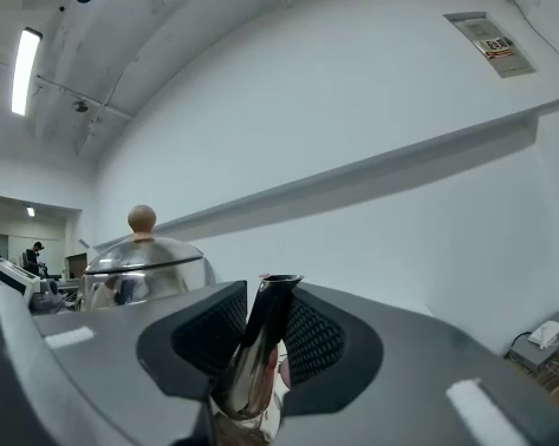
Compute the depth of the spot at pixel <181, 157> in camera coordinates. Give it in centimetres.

109.6 centimetres.

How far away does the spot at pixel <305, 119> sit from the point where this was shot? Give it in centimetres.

Its depth is about 75.0 centimetres.

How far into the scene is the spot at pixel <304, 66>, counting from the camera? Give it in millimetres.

745 millimetres from the camera.

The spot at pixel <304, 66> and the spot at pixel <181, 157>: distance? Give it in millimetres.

Around 990 millimetres.

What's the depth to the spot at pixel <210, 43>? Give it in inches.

Estimated at 41.2 inches.

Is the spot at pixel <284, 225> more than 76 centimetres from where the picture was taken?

yes

